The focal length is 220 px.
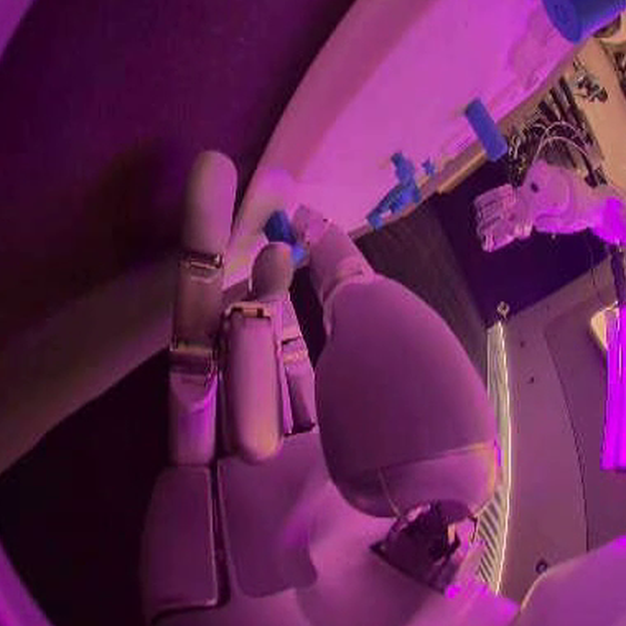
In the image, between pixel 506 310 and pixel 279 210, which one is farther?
pixel 506 310

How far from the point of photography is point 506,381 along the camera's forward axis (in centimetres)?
174.9

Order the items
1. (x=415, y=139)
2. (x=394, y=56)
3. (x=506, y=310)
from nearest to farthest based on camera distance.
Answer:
(x=394, y=56) < (x=415, y=139) < (x=506, y=310)

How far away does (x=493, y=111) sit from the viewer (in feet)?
0.506

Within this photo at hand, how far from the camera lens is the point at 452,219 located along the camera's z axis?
7.022 ft

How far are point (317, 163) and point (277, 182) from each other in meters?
0.025

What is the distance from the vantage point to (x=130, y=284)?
3.54 inches

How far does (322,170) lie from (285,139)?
0.019m

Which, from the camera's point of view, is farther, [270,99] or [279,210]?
[279,210]

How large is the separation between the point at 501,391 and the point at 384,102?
257.5cm

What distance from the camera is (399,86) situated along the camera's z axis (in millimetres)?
57

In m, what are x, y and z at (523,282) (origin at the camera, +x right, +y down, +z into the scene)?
(2.565, -0.273, 1.956)

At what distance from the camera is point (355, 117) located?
0.208 ft

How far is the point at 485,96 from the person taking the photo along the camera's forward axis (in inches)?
3.78

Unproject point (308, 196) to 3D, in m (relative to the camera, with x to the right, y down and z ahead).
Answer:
(-0.003, -0.057, 0.130)

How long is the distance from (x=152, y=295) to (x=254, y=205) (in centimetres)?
7.7

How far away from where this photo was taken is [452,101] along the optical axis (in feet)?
0.277

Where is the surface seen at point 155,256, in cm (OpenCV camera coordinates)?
(-7.4, -2.0, 8.9)

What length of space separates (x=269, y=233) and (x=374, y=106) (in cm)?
8.1

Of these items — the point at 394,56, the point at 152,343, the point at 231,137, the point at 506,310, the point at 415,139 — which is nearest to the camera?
the point at 394,56

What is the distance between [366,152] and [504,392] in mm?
2539

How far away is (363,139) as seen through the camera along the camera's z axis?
80 mm

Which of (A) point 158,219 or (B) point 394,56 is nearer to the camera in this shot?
(B) point 394,56
